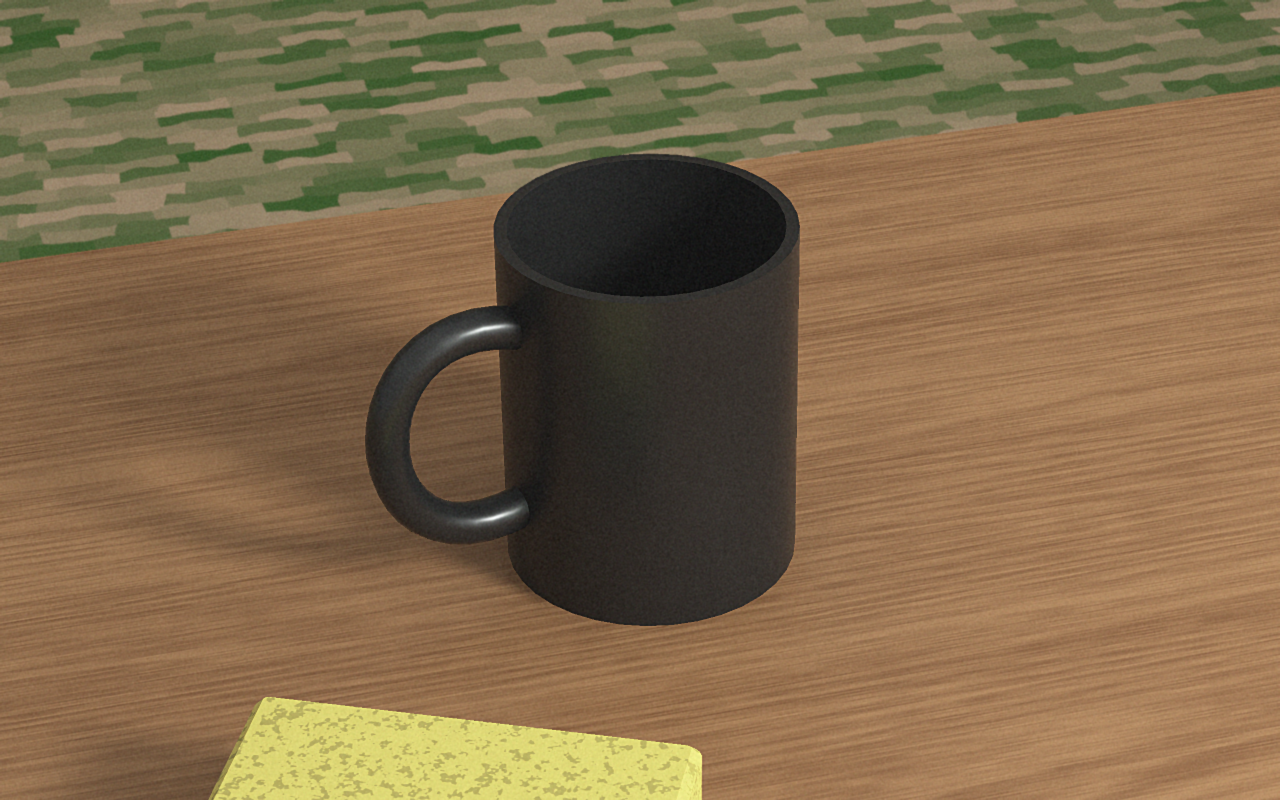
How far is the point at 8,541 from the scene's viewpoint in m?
0.744

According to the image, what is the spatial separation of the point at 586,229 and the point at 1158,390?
0.544ft

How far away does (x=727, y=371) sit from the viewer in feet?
2.229

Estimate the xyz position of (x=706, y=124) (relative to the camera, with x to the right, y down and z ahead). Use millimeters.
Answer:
(57, -237, 2644)

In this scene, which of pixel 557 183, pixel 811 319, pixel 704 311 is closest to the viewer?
pixel 704 311

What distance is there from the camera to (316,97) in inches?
106.23

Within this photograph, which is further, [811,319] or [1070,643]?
[811,319]

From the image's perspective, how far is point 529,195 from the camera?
708 millimetres

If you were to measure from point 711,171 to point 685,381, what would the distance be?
0.065 meters

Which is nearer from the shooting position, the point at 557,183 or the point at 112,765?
the point at 112,765

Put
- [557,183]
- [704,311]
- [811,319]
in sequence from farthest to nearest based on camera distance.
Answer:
1. [811,319]
2. [557,183]
3. [704,311]

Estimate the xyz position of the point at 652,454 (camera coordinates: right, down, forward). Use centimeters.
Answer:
(0.3, 1.2, 68.6)

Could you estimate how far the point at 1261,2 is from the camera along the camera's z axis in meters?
2.834

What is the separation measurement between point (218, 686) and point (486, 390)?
0.445 feet

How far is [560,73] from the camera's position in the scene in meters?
2.731

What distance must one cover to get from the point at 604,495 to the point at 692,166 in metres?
0.083

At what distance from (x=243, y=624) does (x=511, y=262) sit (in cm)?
11.0

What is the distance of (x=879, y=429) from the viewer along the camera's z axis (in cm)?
78.0

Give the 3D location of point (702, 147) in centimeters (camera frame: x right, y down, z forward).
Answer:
(5.3, -21.4, 260.9)

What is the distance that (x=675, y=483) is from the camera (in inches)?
27.18

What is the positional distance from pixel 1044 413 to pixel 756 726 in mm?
148

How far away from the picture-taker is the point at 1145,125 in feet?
3.012
